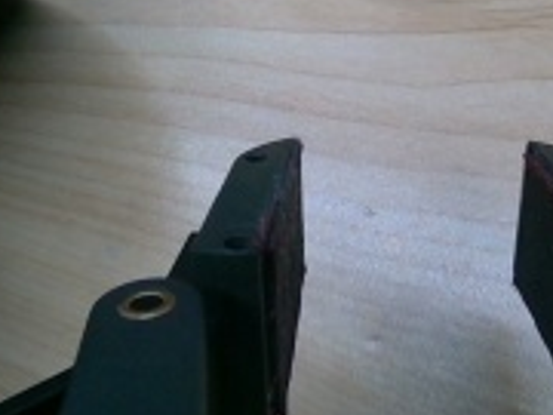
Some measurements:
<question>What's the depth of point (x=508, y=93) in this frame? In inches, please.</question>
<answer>5.7 inches</answer>
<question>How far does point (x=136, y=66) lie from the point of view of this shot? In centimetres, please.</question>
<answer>17.0 centimetres</answer>
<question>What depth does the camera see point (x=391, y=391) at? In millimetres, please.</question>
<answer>121 millimetres</answer>
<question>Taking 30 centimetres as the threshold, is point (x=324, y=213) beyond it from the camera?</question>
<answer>No</answer>
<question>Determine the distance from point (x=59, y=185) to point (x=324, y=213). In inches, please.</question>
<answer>2.4 inches</answer>
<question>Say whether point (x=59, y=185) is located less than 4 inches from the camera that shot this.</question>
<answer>No</answer>
